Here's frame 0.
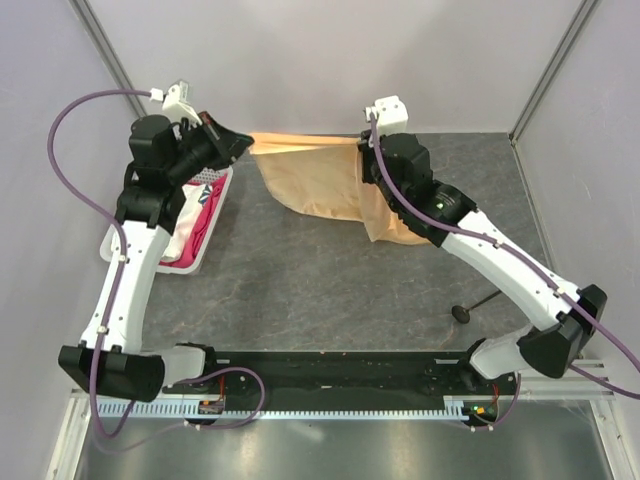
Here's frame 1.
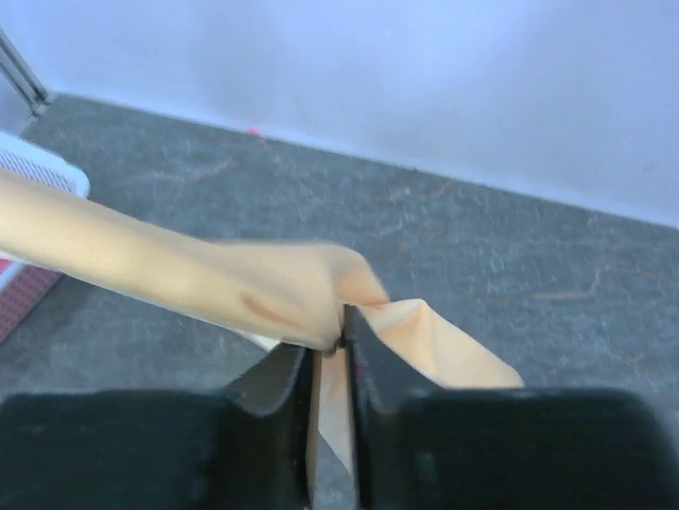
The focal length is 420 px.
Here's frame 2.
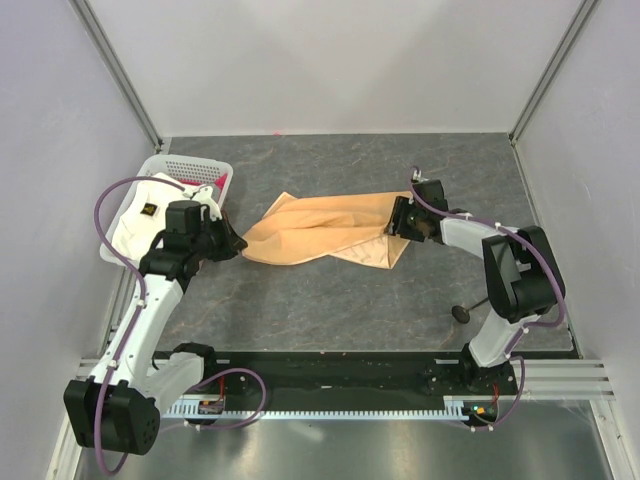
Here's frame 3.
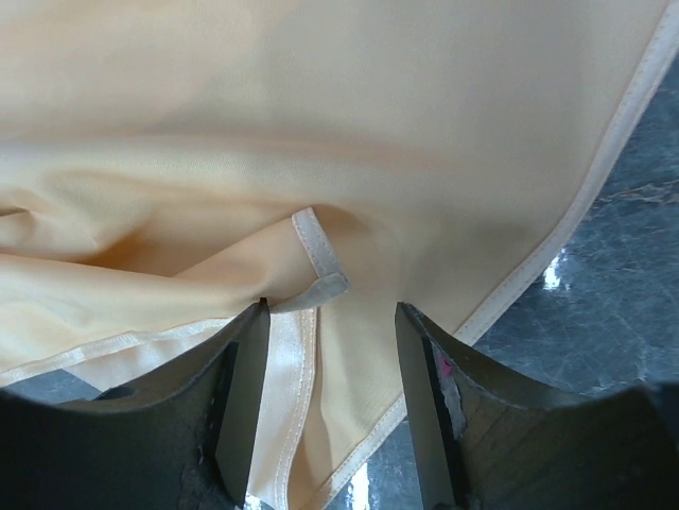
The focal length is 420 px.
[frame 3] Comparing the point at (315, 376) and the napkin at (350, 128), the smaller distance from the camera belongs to the napkin at (350, 128).
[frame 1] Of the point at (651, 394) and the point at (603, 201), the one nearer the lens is the point at (651, 394).
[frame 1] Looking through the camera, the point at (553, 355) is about 502 millimeters away.
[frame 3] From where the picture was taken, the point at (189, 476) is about 69 millimeters away.
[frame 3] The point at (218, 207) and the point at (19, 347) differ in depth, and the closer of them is the point at (218, 207).
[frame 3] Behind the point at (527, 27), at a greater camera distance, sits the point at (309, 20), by 22 millimeters.
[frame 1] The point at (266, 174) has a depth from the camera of 628 millimeters.
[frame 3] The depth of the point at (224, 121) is 166 millimeters.
